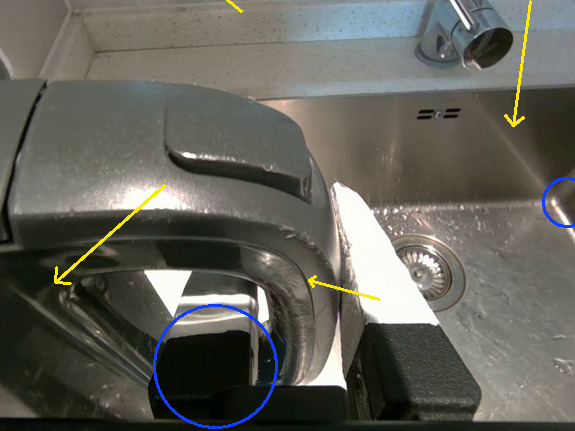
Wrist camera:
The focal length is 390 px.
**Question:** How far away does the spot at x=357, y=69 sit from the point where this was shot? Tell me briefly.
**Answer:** The spot at x=357, y=69 is at a depth of 45.3 cm.

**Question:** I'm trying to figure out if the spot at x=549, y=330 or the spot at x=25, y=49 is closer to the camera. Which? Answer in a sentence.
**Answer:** The spot at x=549, y=330 and the spot at x=25, y=49 differ in depth, and the closer of them is the spot at x=25, y=49.

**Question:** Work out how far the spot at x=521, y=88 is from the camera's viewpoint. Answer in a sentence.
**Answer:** The distance between the lens and the spot at x=521, y=88 is 45.4 cm.

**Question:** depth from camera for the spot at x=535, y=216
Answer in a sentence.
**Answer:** The z-distance from the camera to the spot at x=535, y=216 is 60.4 cm.

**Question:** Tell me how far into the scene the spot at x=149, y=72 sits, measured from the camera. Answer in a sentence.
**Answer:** In camera coordinates, the spot at x=149, y=72 has a depth of 43.1 cm.

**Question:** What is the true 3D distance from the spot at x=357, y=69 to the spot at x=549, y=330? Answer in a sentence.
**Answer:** The direct distance between the spot at x=357, y=69 and the spot at x=549, y=330 works out to 40.8 cm.

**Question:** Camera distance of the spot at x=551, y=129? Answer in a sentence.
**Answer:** The spot at x=551, y=129 appears at a camera distance of 50.5 cm.

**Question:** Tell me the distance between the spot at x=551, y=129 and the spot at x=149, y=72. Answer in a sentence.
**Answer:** The spot at x=149, y=72 lies at a distance from the spot at x=551, y=129 of about 49.0 cm.

